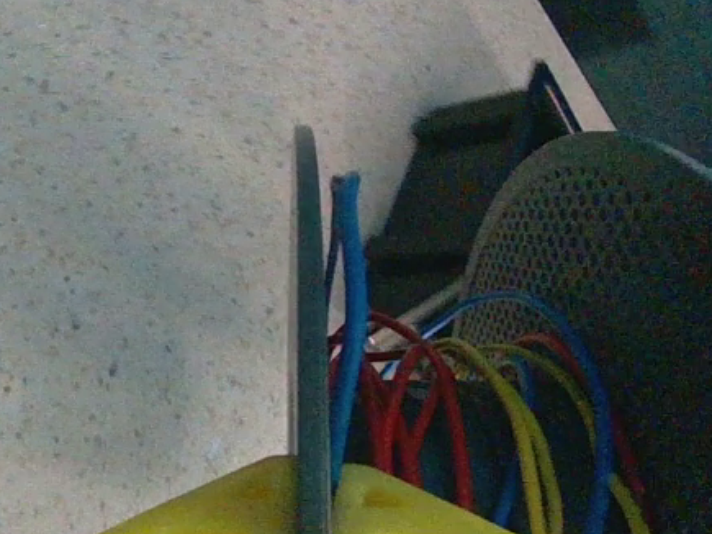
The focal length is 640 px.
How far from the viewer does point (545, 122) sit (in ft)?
1.21

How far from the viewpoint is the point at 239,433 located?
297 mm

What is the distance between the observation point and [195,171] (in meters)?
0.28

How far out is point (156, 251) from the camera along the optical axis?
0.27 meters

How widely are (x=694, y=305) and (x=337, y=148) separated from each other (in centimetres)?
25.6

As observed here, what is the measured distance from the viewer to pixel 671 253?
11.8 centimetres

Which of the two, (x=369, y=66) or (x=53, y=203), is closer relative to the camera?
(x=53, y=203)

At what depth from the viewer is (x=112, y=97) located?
0.829ft

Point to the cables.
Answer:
(437,398)

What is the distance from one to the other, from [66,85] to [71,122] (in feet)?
0.05

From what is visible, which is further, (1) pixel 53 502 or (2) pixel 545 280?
(1) pixel 53 502

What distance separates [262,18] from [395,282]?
151 mm

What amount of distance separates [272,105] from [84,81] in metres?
0.10

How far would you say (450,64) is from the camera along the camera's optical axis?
43.5cm

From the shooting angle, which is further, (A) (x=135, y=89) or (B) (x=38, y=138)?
(A) (x=135, y=89)

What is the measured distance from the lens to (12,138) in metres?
0.22

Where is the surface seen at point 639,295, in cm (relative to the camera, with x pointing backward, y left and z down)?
(-12.7, -5.4, 0.6)

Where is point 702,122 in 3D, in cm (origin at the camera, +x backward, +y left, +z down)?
(-60.7, -31.8, -13.3)
